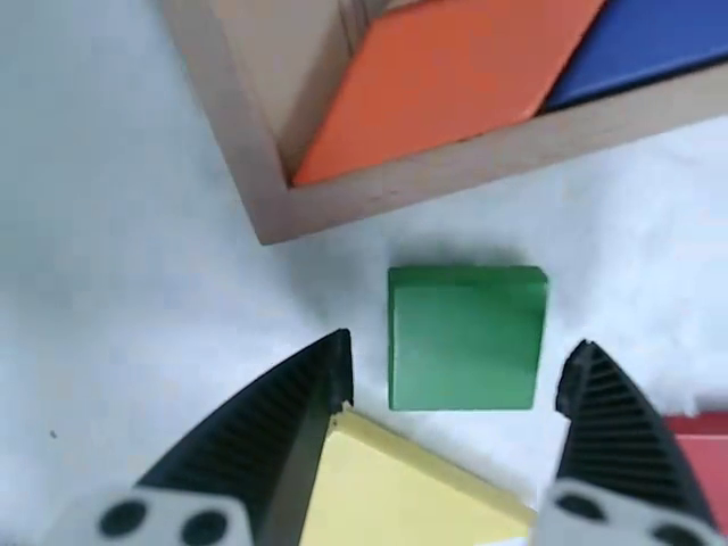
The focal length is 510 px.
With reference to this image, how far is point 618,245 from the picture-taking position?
11.7 centimetres

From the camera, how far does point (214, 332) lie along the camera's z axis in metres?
0.122

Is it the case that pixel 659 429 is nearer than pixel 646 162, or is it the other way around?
pixel 659 429

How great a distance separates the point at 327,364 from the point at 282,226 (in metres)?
0.031

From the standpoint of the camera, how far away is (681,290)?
0.400 ft

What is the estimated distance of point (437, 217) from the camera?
114 mm

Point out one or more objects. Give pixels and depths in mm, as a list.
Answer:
- green square [465, 334]: 111 mm

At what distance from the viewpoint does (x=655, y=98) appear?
0.099 metres

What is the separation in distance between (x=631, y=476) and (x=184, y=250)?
97 millimetres

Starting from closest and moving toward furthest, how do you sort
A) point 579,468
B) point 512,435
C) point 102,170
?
point 579,468 → point 102,170 → point 512,435

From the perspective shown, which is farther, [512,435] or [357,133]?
[512,435]

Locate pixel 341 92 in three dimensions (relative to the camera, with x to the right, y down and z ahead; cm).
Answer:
(-0.6, -3.4, 9.6)

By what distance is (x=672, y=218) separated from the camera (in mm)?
116

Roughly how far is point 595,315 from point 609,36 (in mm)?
62

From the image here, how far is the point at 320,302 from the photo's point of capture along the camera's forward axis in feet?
0.394

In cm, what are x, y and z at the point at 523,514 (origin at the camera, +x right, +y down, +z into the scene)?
(4.0, 6.5, 14.0)

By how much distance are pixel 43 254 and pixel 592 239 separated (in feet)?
0.402

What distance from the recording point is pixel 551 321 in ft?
0.406
